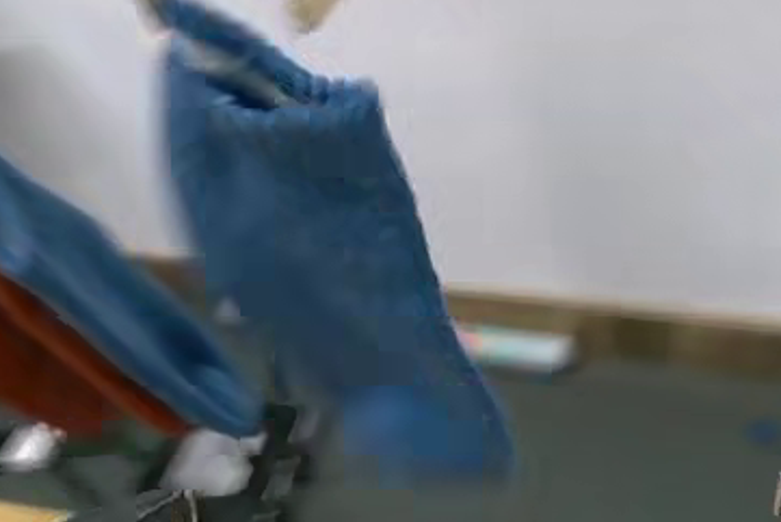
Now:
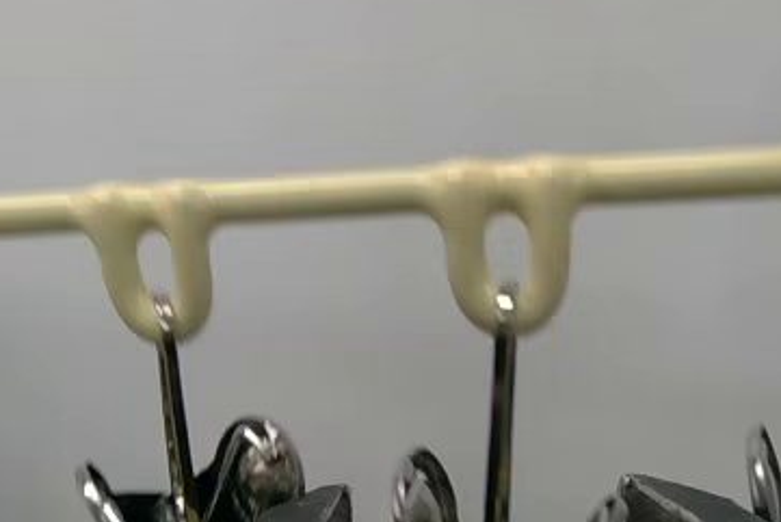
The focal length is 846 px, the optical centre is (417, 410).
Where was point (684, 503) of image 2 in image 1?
on the gripper
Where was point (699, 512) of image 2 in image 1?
on the gripper
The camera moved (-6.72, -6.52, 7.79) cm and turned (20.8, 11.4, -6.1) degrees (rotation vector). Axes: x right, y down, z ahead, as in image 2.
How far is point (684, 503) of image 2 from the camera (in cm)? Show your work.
In image 1: it moves with the camera, so can't triangulate
Depth by eye ≈ 9.0 cm
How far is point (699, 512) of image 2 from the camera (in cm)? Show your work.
In image 1: it moves with the camera, so can't triangulate
Depth by eye ≈ 8.6 cm
